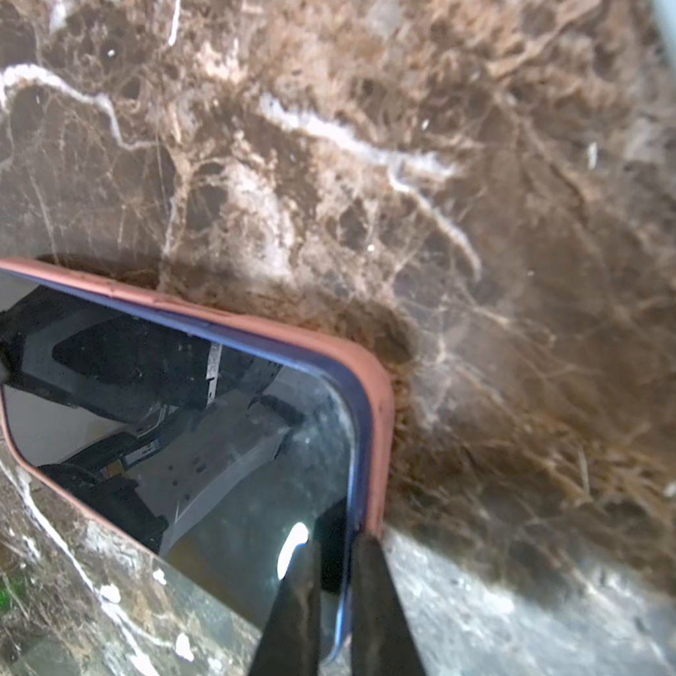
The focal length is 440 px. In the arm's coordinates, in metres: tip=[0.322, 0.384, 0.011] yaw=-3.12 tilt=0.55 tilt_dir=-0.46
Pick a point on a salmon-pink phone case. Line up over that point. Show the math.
Salmon-pink phone case: at (331, 358)
Where the gripper would land: (334, 559)
Gap right in the image ≈ -0.002 m
Gap up in the image ≈ 0.041 m
Image right, in the arm's axes = (cos(yaw), sin(yaw)) = (cos(-3.12), sin(-3.12)) = (-1.000, -0.022)
Image up, in the arm's axes = (-sin(yaw), cos(yaw)) = (0.022, -1.000)
Move = gap right · image right + gap up · image up = -0.002 · (-1.000, -0.022) + 0.041 · (0.022, -1.000) = (0.003, -0.041) m
Goal = tip + move = (0.322, 0.384) + (0.003, -0.041) = (0.325, 0.343) m
Distance to move = √(0.003² + (-0.041)²) = 0.041 m
Lined up before moving (within 0.02 m)? 0.041 ≥ 0.02, so no
